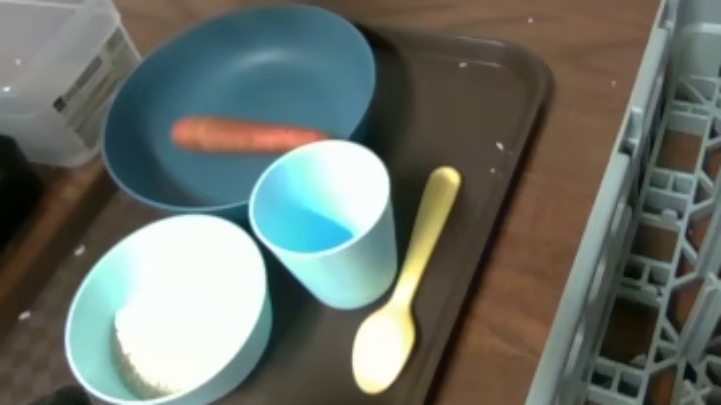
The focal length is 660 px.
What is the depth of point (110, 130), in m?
0.471
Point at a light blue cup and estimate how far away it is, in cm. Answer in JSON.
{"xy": [323, 193], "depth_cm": 39.2}
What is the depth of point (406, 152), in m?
0.473
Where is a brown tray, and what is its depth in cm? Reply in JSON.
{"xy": [462, 90], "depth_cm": 50.1}
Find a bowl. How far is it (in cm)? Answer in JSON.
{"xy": [179, 276], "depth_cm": 41.6}
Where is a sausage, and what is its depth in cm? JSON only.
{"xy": [201, 132], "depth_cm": 49.3}
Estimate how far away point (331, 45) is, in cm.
50.8
